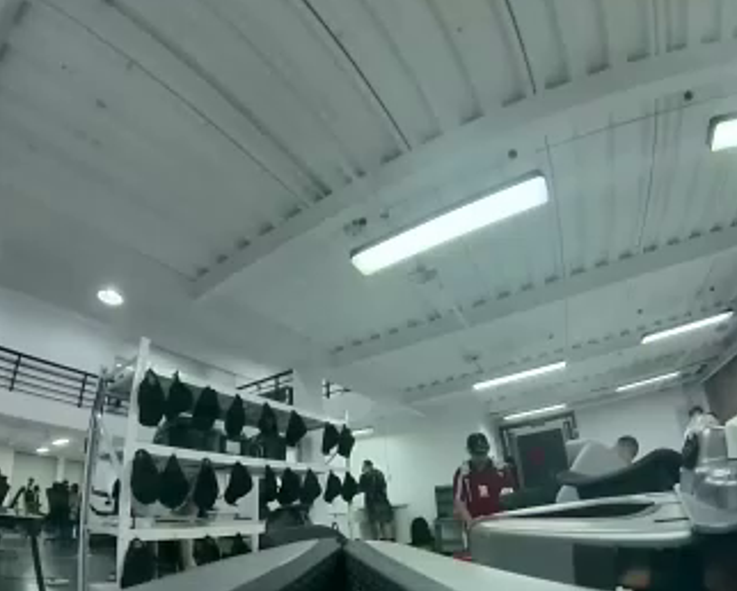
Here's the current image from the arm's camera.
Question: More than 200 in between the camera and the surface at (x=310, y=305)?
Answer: nope

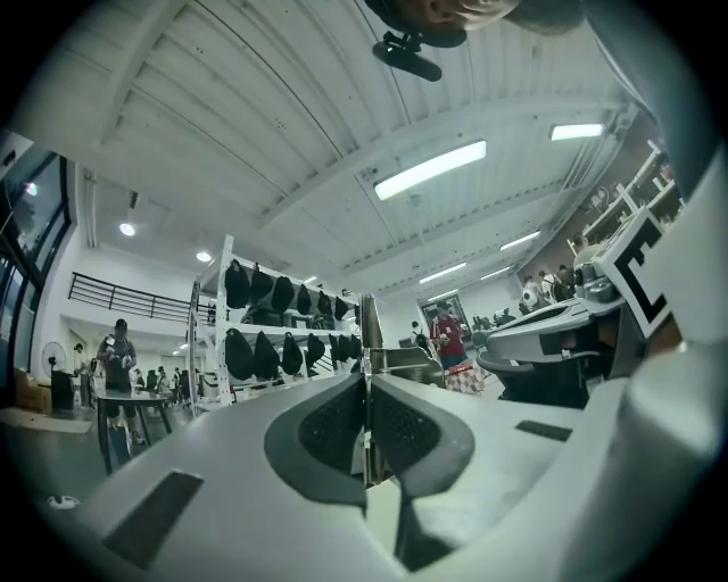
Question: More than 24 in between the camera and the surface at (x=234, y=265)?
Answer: yep

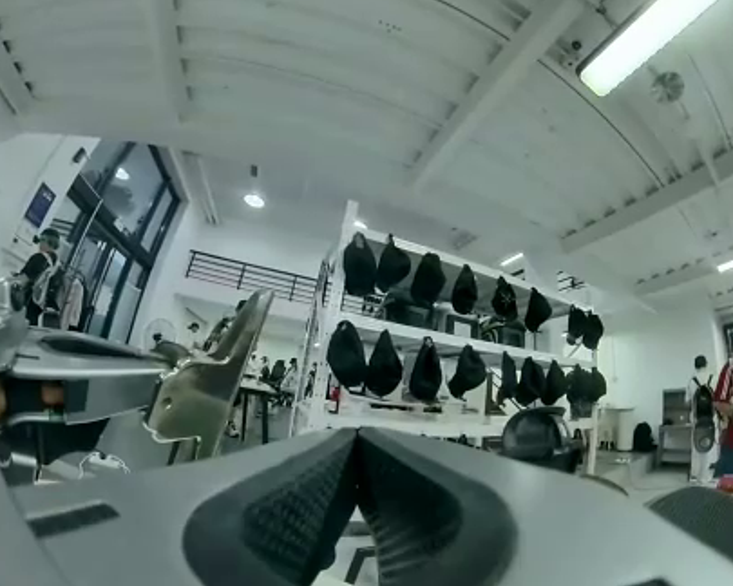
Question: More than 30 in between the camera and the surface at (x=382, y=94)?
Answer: yep

